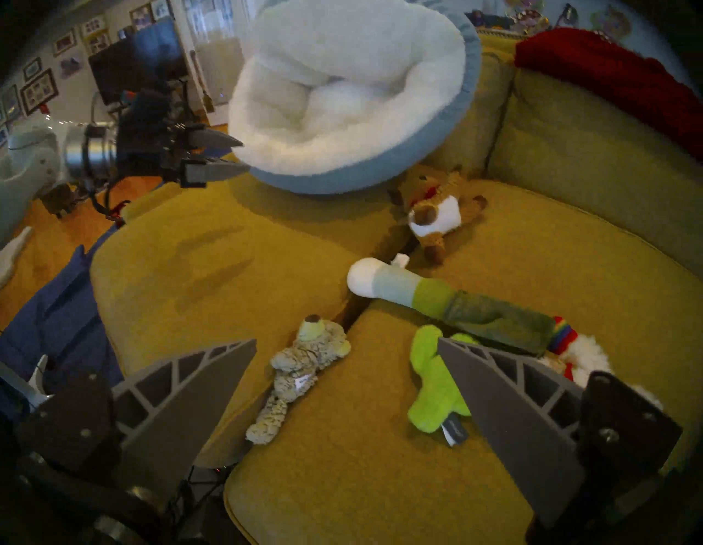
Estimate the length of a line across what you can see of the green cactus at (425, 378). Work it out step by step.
Actual size ≈ 8.7 cm
Edges: (412, 339), (441, 423)
Size in pixels = √((441 - 412)² + (423 - 339)²) = 89 px
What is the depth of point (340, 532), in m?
0.20
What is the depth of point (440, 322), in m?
0.31
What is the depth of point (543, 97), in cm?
44.9
